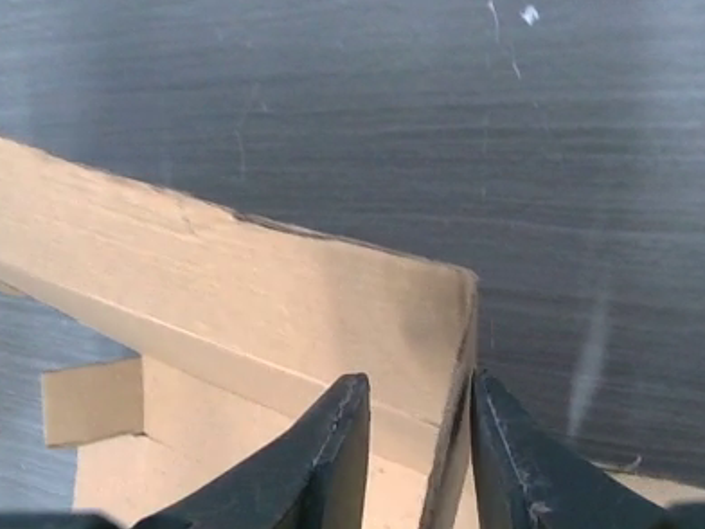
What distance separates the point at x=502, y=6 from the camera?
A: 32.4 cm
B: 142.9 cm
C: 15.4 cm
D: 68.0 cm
A: 32.4 cm
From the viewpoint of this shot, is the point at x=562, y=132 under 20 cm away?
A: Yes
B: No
B: No
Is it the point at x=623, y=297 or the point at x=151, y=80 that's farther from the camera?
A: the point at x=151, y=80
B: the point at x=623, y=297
A: the point at x=151, y=80
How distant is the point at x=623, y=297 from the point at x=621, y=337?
1.8 cm
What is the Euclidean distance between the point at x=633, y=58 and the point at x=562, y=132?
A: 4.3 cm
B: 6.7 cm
A: 4.3 cm
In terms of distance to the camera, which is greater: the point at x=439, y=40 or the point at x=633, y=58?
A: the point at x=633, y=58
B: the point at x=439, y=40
B: the point at x=439, y=40
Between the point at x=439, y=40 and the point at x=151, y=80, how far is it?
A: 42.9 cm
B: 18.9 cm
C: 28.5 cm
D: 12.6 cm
B: 18.9 cm
